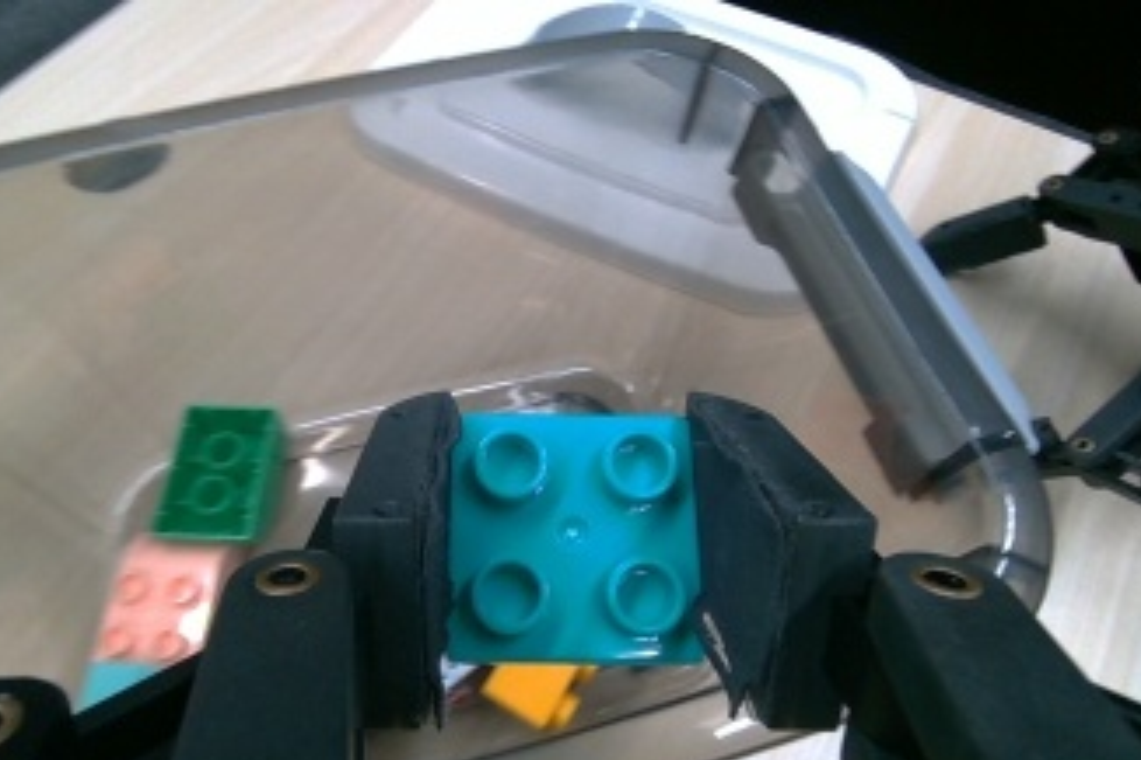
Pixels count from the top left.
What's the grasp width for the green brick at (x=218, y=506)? 3.4 centimeters
